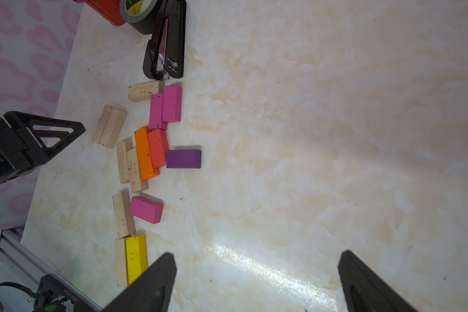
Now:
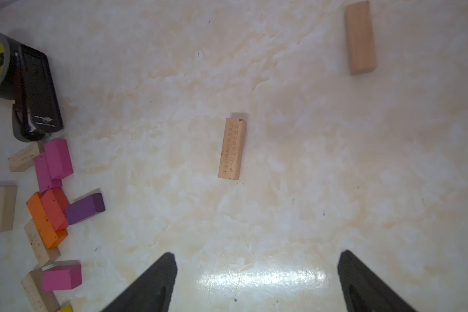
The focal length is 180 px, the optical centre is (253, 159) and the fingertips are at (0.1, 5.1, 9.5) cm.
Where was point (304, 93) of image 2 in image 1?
out of view
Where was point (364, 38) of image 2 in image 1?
out of view
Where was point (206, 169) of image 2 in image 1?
[318, 173]
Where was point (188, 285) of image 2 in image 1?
[260, 272]
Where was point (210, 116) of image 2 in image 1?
[341, 121]
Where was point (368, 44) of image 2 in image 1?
out of view
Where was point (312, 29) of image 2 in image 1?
out of view
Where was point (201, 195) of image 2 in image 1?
[302, 196]
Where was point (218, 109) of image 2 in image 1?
[352, 117]
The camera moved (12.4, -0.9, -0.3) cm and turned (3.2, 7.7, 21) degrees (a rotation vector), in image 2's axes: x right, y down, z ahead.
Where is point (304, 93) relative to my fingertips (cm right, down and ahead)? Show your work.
In image 1: out of view, so can't triangulate
Estimated depth ~ 23.3 cm
Right of the camera ~ 6.6 cm
Down from the camera ~ -8.0 cm
From the fingertips = (right, down, depth) - fingertips = (6.6, -8.0, 23.3) - (0.1, 5.1, 9.5) = (6.5, -13.1, 13.8) cm
Between the fingers? no
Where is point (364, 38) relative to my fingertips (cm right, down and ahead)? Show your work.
In image 1: out of view, so can't triangulate
Estimated depth ~ 20.9 cm
Right of the camera ~ 12.9 cm
Down from the camera ~ -13.1 cm
From the fingertips = (right, down, depth) - fingertips = (12.9, -13.1, 20.9) - (0.1, 5.1, 9.5) = (12.8, -18.2, 11.4) cm
Between the fingers? no
